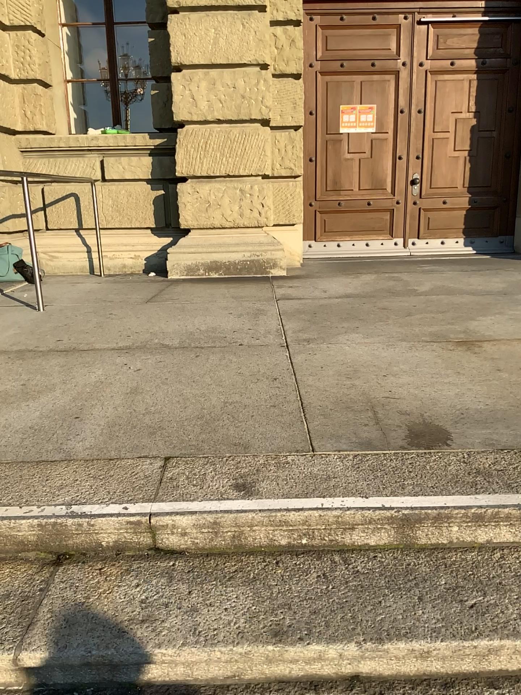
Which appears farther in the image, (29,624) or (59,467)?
(59,467)

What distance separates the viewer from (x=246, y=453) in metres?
1.86

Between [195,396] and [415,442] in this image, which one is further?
[195,396]

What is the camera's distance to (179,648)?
1.31 metres

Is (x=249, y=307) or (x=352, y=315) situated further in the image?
(x=249, y=307)

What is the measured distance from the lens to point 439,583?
1.43 m

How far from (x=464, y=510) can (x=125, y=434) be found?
1132mm

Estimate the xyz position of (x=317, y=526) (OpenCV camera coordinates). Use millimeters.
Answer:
(159, 510, 1571)

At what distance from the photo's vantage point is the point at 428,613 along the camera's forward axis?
1.34 metres

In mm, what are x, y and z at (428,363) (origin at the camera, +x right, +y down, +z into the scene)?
(806, 114, 2738)

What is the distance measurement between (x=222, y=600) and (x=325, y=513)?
0.35 m

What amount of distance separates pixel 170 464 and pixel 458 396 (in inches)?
47.2

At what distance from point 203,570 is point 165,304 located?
3018 millimetres

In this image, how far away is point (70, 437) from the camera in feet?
6.56

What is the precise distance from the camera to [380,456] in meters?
1.82

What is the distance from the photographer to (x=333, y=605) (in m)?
1.37

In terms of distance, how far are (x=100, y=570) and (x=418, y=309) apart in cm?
292

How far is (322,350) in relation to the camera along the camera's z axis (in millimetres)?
3018

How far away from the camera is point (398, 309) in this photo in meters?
3.91

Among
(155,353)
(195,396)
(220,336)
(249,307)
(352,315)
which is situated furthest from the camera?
(249,307)

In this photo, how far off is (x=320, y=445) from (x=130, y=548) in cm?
68

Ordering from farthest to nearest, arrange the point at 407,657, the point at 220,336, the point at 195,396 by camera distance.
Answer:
the point at 220,336 → the point at 195,396 → the point at 407,657

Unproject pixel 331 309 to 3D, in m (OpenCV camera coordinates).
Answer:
(0.50, -0.21, 4.00)
